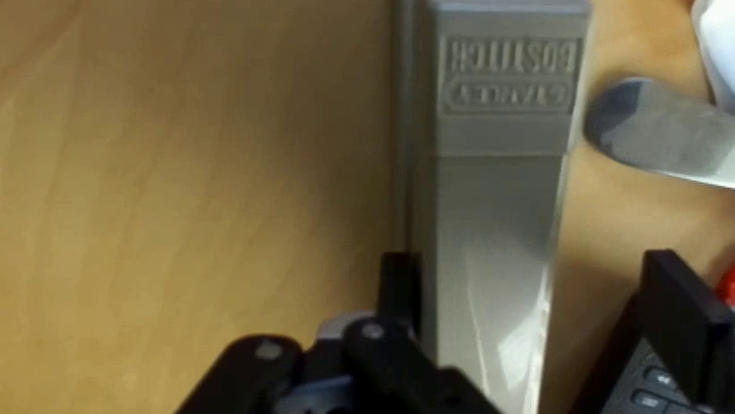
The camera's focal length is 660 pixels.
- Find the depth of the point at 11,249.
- 191 mm
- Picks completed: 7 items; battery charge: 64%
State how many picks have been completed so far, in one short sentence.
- 7 items have been picked so far.
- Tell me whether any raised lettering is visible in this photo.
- Yes, there is.
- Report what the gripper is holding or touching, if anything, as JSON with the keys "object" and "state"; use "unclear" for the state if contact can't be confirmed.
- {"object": "grey stapler", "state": "unclear"}
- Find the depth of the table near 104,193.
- 188 mm
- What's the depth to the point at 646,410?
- 180 mm
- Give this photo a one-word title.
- Stapler
